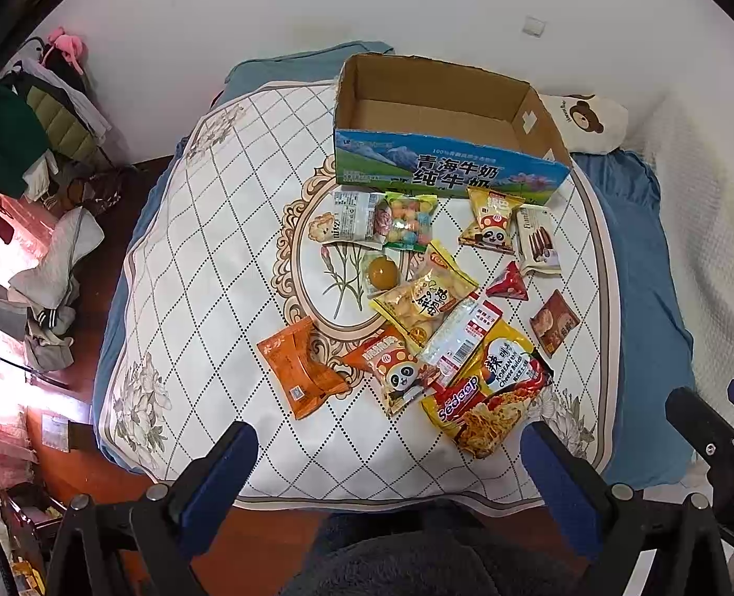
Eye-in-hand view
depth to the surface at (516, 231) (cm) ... 43.8
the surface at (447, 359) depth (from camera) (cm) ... 40.8
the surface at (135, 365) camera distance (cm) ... 39.0
